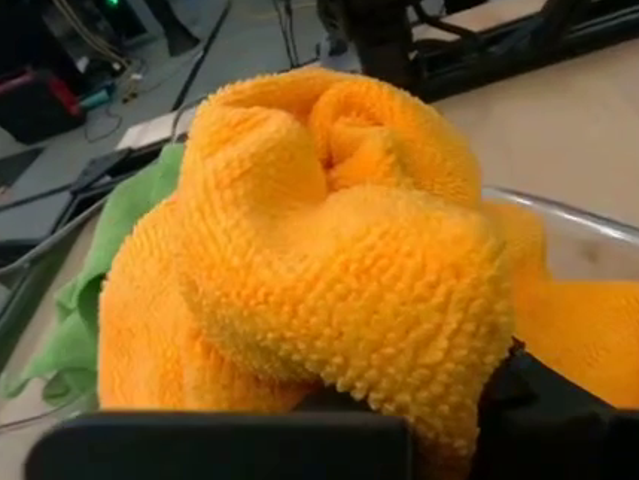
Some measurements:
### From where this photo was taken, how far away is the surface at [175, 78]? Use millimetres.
about 3574 mm

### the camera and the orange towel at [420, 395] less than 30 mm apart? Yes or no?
no

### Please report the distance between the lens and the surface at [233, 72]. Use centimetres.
about 315.8 cm

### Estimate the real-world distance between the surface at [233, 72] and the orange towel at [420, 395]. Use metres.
about 3.333 m

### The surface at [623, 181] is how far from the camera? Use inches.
about 11.7 in

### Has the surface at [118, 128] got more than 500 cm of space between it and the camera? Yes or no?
no

